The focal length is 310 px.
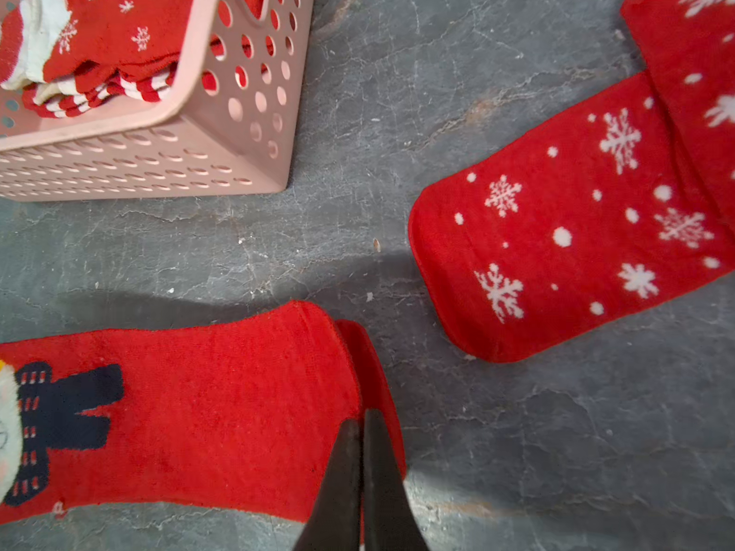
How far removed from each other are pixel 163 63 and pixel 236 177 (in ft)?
0.349

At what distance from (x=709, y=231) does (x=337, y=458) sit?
0.153 m

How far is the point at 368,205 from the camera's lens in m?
0.170

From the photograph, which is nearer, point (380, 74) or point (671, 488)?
point (671, 488)

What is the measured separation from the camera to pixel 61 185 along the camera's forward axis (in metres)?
0.201

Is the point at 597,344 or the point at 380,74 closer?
the point at 597,344

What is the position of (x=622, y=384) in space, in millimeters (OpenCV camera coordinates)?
(100, 40, 127)

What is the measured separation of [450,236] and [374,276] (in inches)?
1.67

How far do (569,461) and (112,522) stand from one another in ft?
0.813

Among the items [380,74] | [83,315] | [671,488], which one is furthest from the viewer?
[83,315]

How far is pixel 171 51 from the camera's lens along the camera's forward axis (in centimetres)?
18.9

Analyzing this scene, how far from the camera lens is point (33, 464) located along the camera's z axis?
0.167 m

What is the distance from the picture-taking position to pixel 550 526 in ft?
0.415

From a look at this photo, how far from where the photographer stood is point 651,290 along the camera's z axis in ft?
0.403

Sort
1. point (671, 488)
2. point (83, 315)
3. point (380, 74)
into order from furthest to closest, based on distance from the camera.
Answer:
point (83, 315)
point (380, 74)
point (671, 488)

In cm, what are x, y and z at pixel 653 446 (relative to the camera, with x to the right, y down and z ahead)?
(10.6, 5.9, 12.2)

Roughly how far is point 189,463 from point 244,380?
54mm

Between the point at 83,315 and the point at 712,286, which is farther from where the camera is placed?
the point at 83,315

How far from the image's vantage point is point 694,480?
0.384ft

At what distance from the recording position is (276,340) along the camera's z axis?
0.465ft

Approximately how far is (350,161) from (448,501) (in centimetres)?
16.2

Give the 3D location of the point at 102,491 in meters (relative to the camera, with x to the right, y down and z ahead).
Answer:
(-0.147, 0.111, 0.171)

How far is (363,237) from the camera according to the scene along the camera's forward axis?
0.168 meters
